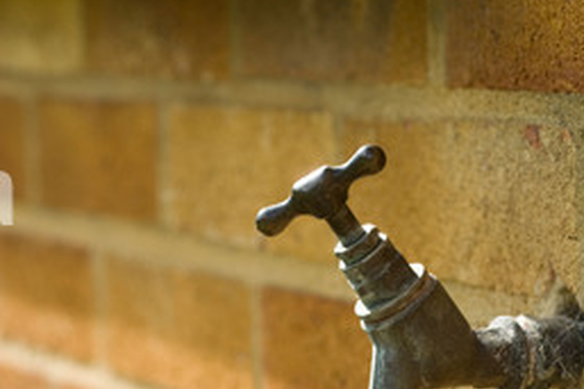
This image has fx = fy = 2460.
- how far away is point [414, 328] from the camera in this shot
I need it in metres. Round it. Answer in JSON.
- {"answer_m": 0.88}
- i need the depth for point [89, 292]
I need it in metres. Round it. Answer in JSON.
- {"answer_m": 1.30}
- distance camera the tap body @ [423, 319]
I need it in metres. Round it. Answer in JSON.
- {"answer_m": 0.88}
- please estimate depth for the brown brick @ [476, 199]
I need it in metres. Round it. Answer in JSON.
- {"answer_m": 0.98}
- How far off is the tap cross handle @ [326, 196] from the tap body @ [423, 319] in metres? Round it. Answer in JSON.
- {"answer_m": 0.06}
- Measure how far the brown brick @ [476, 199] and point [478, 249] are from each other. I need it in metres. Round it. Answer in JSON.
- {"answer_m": 0.02}
